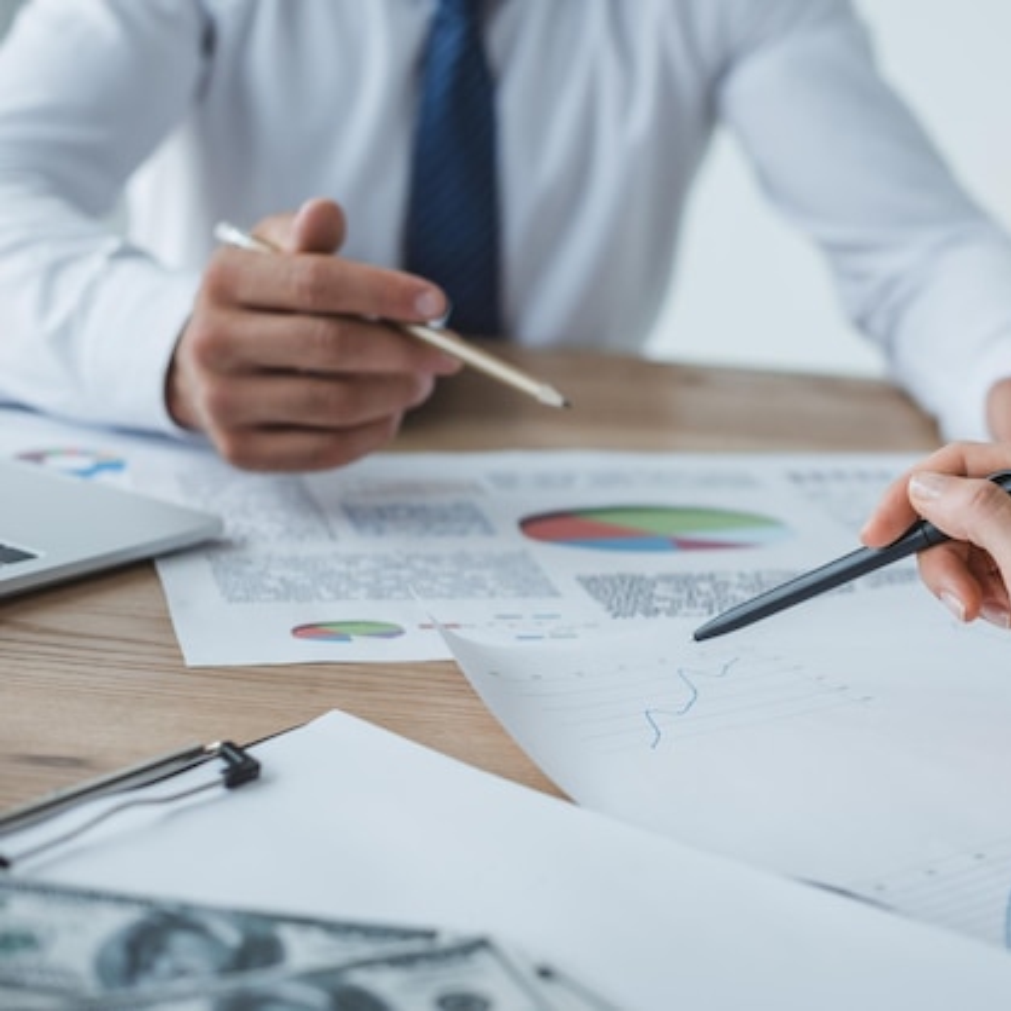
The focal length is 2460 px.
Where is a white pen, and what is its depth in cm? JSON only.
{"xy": [426, 332], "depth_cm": 96.6}
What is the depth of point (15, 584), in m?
0.842
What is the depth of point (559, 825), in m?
0.710
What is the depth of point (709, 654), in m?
0.836
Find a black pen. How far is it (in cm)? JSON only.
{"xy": [854, 564], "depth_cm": 82.7}
